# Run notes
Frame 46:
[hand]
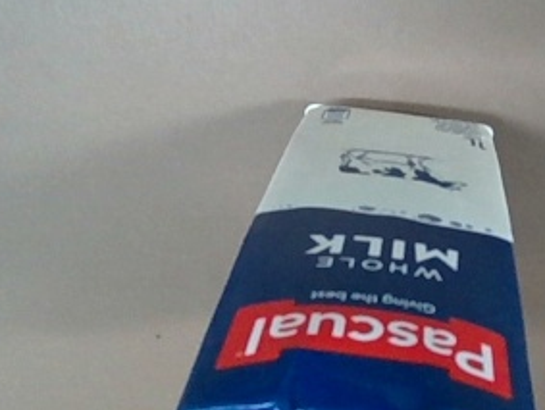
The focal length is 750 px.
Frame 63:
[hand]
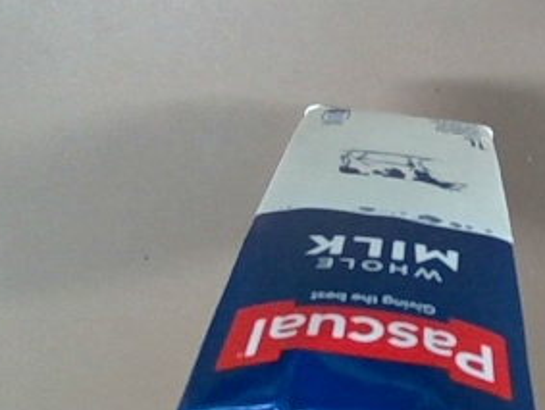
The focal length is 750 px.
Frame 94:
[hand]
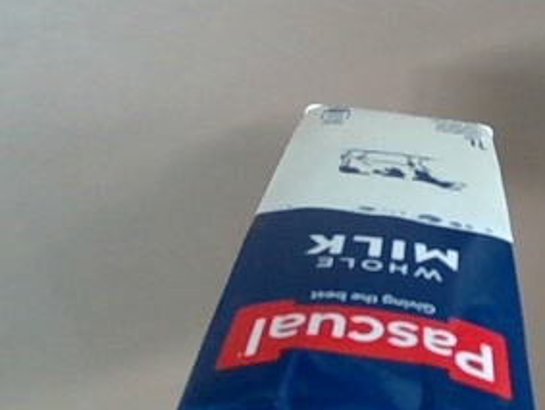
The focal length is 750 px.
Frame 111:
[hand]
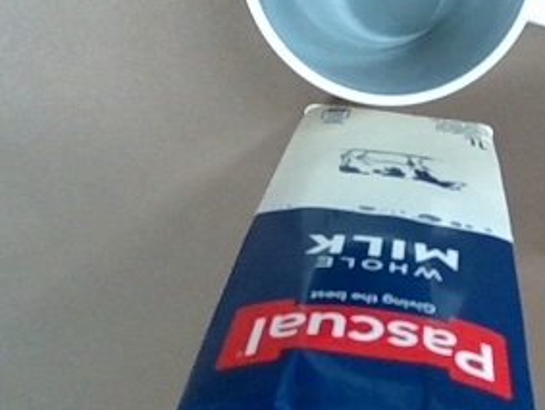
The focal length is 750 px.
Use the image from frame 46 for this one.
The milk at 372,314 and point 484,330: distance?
0.023 metres
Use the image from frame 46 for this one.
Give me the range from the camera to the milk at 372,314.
0.147 metres
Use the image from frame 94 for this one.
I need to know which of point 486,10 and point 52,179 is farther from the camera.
point 52,179
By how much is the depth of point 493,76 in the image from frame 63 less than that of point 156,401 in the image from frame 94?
0.099 metres
